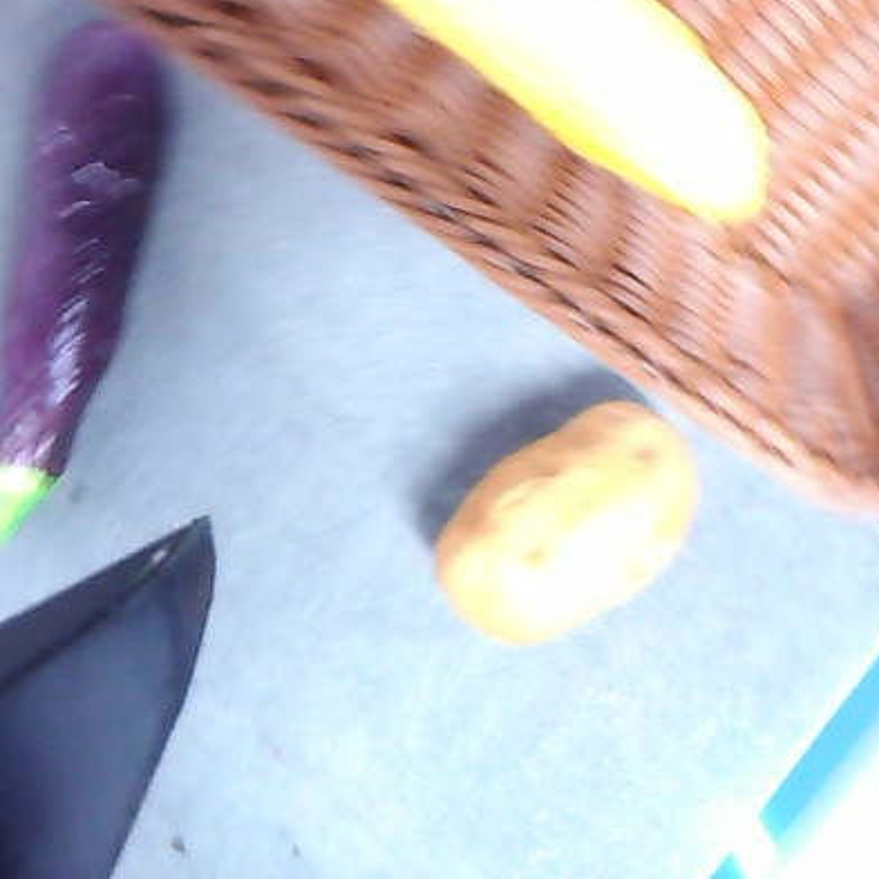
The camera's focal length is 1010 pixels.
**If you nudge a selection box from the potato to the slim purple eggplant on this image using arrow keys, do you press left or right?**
left

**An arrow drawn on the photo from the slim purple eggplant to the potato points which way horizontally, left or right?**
right

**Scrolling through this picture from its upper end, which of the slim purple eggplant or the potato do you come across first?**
the slim purple eggplant

